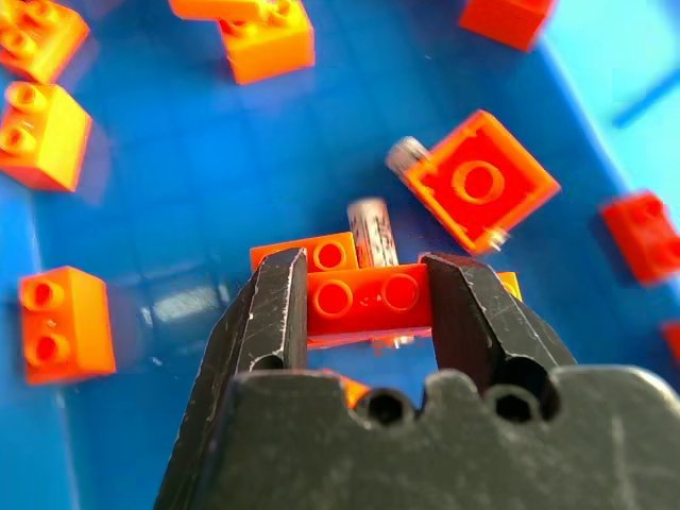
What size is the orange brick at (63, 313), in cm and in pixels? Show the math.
Actual size ≈ 3.6 cm
Edge pixels: (58, 268), (72, 379)
Size in the image = √((72 - 58)² + (379 - 268)²) = 112 px
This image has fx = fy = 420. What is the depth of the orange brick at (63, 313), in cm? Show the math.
Depth = focal length · actual size / size in the image = 420 · 3.6 / 112 = 13.5 cm
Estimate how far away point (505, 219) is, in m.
0.135
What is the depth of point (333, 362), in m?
0.146
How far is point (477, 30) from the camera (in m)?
0.184
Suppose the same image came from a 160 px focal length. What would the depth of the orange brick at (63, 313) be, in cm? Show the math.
Depth = focal length · actual size / size in the image = 160 · 3.6 / 112 = 5.1 cm
